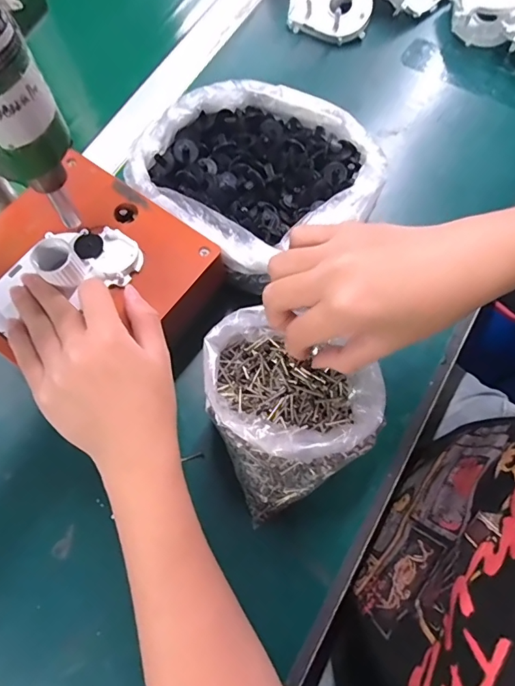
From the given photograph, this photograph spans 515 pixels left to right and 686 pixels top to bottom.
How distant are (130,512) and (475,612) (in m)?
0.19

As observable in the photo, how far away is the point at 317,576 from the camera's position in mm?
322

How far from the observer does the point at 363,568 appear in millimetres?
356

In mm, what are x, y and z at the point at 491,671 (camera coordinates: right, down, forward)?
(98, 138, 187)

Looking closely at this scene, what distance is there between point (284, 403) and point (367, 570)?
16.2 centimetres

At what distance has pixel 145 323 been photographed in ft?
0.96

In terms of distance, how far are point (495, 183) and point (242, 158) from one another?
245 mm

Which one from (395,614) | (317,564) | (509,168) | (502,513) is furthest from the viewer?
(509,168)

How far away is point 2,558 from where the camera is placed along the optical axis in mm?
323

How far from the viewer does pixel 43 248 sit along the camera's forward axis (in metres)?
0.30

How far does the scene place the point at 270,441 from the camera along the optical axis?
268 mm

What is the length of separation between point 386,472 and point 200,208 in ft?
0.80

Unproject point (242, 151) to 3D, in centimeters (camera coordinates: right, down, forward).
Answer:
(-1.2, -16.0, 38.7)

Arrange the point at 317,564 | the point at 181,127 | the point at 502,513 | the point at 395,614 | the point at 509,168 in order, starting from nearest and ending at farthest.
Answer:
1. the point at 502,513
2. the point at 395,614
3. the point at 317,564
4. the point at 181,127
5. the point at 509,168

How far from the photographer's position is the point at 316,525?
333 mm

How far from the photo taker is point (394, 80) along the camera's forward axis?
48.3 cm

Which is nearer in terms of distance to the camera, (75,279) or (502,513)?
(502,513)

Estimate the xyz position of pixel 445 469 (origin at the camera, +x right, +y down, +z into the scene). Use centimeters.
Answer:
(14.3, 9.6, 34.3)

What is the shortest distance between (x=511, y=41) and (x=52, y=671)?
682 mm

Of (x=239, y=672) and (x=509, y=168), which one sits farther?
(x=509, y=168)

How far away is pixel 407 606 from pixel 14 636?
265mm

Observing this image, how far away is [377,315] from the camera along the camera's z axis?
9.31 inches

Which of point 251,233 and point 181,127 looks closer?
point 251,233
